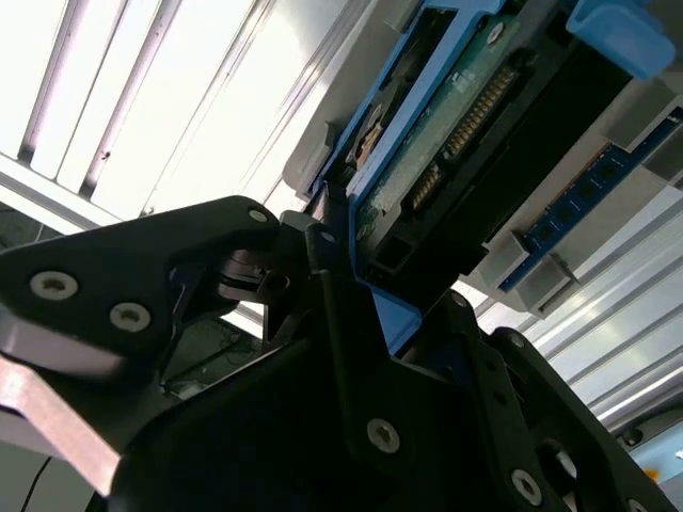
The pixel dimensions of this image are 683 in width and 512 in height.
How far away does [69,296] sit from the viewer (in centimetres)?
6.5

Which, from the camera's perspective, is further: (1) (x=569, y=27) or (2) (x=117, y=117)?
(2) (x=117, y=117)

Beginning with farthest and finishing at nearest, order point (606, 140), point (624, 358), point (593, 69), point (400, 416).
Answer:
point (624, 358) > point (606, 140) > point (593, 69) > point (400, 416)

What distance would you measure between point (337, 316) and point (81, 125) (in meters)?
0.252

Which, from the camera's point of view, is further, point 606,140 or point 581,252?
point 581,252

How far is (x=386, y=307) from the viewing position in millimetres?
117

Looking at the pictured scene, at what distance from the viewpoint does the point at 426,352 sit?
11.6 cm

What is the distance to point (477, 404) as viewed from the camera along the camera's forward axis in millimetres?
82

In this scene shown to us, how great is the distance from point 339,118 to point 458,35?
0.124 meters

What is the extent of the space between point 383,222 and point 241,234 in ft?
0.135

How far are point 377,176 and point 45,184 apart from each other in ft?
0.810

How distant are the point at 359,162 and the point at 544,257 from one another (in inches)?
6.94

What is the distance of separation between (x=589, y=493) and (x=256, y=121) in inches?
9.23

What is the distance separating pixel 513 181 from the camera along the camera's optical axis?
4.04 inches

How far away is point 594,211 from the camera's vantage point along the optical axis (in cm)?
26.9

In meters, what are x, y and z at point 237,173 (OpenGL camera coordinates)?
(-0.065, 0.052, -0.271)

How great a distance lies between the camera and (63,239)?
7.4 centimetres

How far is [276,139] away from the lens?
0.259 meters

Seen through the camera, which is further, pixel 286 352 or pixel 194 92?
pixel 194 92

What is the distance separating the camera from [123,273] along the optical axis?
74mm

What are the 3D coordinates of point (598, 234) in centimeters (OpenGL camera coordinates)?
(17.1, 1.3, -27.8)

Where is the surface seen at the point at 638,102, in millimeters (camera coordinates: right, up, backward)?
(164, 83, -229)

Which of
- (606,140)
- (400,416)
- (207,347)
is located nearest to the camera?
(400,416)
